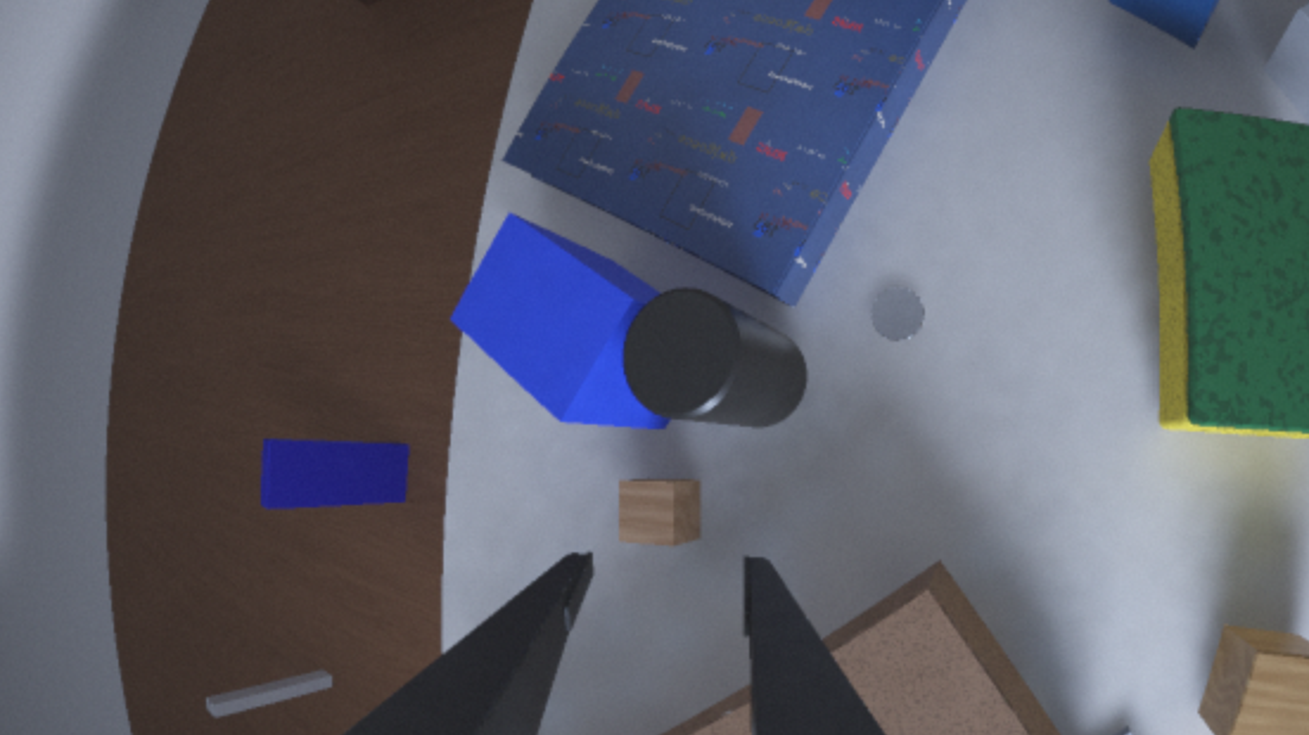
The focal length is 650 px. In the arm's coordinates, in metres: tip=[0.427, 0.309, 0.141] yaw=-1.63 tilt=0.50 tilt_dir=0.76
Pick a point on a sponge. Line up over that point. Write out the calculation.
Sponge: at (1258, 278)
Spot straight below the gripper: (821, 512)
Offset right in the image: about 0.136 m
Offset up in the image: about 0.066 m
Image right, in the arm's axes = (cos(yaw), sin(yaw)) = (cos(-1.63), sin(-1.63)) = (-0.059, -0.998)
Image up, in the arm's axes = (-sin(yaw), cos(yaw)) = (0.998, -0.059)
Move = offset right * image right + offset up * image up = 0.136 * (-0.059, -0.998) + 0.066 * (0.998, -0.059) = (0.058, -0.140) m
Goal = tip + move = (0.427, 0.309) + (0.058, -0.140) = (0.485, 0.169) m
Length of the move = sqrt(0.058^2 + (-0.140)^2) = 0.152 m
Lined up before moving (within 0.02 m)? 0.152 >= 0.02, so no
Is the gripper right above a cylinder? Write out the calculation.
Cylinder: at (710, 361)
Spot straight below the gripper: (821, 512)
Offset right in the image: about -0.013 m
Offset up in the image: about 0.043 m
Image right, in the arm's axes = (cos(yaw), sin(yaw)) = (cos(-1.63), sin(-1.63)) = (-0.059, -0.998)
Image up, in the arm's axes = (-sin(yaw), cos(yaw)) = (0.998, -0.059)
Move = offset right * image right + offset up * image up = -0.013 * (-0.059, -0.998) + 0.043 * (0.998, -0.059) = (0.044, 0.010) m
Goal = tip + move = (0.427, 0.309) + (0.044, 0.010) = (0.471, 0.319) m
Length of the move = sqrt(0.044^2 + 0.010^2) = 0.045 m
Lined up (within 0.02 m)? 0.045 >= 0.02, so no
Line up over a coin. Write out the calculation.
Coin: at (897, 314)
Spot straight below the gripper: (821, 512)
Offset right in the image: about 0.026 m
Offset up in the image: about 0.066 m
Image right, in the arm's axes = (cos(yaw), sin(yaw)) = (cos(-1.63), sin(-1.63)) = (-0.059, -0.998)
Image up, in the arm's axes = (-sin(yaw), cos(yaw)) = (0.998, -0.059)
Move = offset right * image right + offset up * image up = 0.026 * (-0.059, -0.998) + 0.066 * (0.998, -0.059) = (0.064, -0.030) m
Goal = tip + move = (0.427, 0.309) + (0.064, -0.030) = (0.491, 0.279) m
Length of the move = sqrt(0.064^2 + (-0.030)^2) = 0.071 m
Lined up before moving (within 0.02 m)? 0.071 >= 0.02, so no
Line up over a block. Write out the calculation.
Block: at (660, 510)
Spot straight below the gripper: (821, 512)
Offset right in the image: about -0.050 m
Offset up in the image: about 0.000 m
Image right, in the arm's axes = (cos(yaw), sin(yaw)) = (cos(-1.63), sin(-1.63)) = (-0.059, -0.998)
Image up, in the arm's axes = (-sin(yaw), cos(yaw)) = (0.998, -0.059)
Move = offset right * image right + offset up * image up = -0.050 * (-0.059, -0.998) + 0.000 * (0.998, -0.059) = (0.003, 0.050) m
Goal = tip + move = (0.427, 0.309) + (0.003, 0.050) = (0.430, 0.359) m
Length of the move = sqrt(0.003^2 + 0.050^2) = 0.050 m
Lined up before moving (within 0.02 m)? 0.050 >= 0.02, so no
